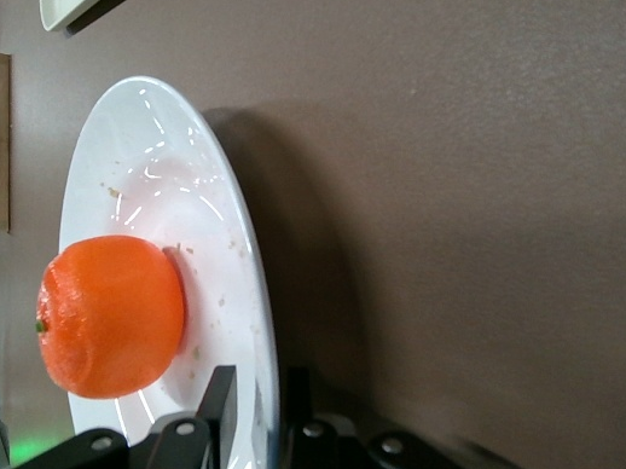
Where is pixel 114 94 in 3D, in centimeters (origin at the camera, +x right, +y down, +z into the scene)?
(-9.0, -6.3, 20.7)

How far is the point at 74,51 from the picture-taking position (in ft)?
1.227

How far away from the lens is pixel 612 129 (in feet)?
0.317

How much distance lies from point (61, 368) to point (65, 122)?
0.277 m

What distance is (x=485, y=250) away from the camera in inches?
4.64

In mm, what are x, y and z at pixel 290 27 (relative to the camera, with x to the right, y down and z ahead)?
(-8, -76, 169)

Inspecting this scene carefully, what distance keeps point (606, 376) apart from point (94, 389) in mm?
186

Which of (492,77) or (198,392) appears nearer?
(492,77)

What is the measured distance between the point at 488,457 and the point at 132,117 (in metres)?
0.190

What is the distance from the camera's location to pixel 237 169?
19.8 centimetres

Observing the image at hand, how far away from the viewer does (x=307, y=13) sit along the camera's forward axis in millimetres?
162

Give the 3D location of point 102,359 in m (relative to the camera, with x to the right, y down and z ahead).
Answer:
(-0.088, 0.052, 0.191)

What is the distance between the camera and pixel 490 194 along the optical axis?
0.117 meters

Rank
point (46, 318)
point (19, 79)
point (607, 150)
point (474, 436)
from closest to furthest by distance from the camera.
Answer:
point (607, 150) → point (474, 436) → point (46, 318) → point (19, 79)

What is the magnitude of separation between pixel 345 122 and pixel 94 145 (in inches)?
5.97

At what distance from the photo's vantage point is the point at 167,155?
212mm

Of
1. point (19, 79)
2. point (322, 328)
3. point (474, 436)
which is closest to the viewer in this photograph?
point (474, 436)

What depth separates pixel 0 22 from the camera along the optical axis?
2.123ft

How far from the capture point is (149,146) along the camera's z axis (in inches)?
8.53

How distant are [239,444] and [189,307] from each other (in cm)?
7.0

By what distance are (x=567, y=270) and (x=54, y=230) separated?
0.449 meters

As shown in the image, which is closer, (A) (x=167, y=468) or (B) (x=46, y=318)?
(A) (x=167, y=468)

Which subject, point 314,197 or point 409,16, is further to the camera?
point 314,197
